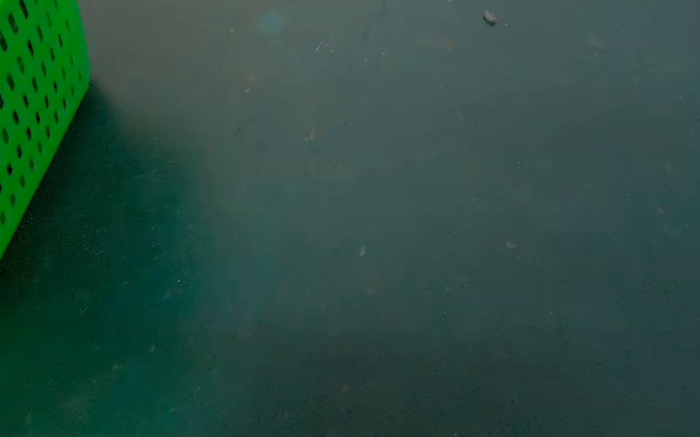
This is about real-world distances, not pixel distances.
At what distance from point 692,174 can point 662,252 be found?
40mm

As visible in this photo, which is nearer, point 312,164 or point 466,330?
point 466,330

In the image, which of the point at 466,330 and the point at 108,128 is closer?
the point at 466,330

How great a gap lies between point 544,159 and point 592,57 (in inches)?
2.65

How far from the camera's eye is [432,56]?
0.840ft

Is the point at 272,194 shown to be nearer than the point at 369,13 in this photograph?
Yes

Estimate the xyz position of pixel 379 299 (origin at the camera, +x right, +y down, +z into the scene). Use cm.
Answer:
(0.9, 2.5, 18.8)

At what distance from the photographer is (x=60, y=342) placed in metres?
0.172

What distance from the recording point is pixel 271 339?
17.7cm

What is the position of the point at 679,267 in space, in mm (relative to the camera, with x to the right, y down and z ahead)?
(113, 15, 200)

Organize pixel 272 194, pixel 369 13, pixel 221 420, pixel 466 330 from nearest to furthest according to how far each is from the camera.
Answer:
1. pixel 221 420
2. pixel 466 330
3. pixel 272 194
4. pixel 369 13

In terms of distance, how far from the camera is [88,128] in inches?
8.78

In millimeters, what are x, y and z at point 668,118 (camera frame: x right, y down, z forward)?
(132, -40, 239)

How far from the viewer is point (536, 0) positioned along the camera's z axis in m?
0.281

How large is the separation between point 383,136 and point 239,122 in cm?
6.3

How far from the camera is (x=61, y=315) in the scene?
177mm

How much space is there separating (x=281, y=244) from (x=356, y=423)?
64 mm

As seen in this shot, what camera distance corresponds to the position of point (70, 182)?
207mm

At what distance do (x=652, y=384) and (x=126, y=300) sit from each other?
17.1 centimetres

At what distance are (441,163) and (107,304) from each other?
0.138 m

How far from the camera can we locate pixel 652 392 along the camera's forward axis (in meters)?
0.176

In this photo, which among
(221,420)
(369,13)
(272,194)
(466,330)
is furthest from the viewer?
(369,13)

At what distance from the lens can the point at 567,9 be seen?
27.7cm
